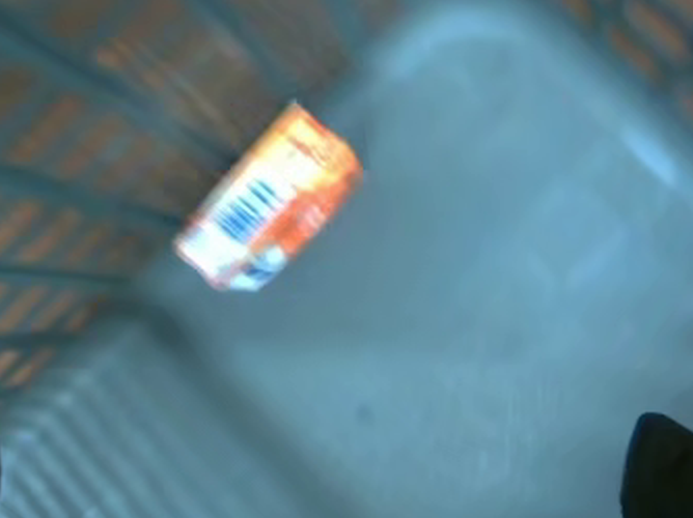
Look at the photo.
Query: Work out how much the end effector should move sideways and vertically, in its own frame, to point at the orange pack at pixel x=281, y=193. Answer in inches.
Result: left by 0.2 inches / down by 1.4 inches
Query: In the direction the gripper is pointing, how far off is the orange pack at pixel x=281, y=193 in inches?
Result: 6.5 inches
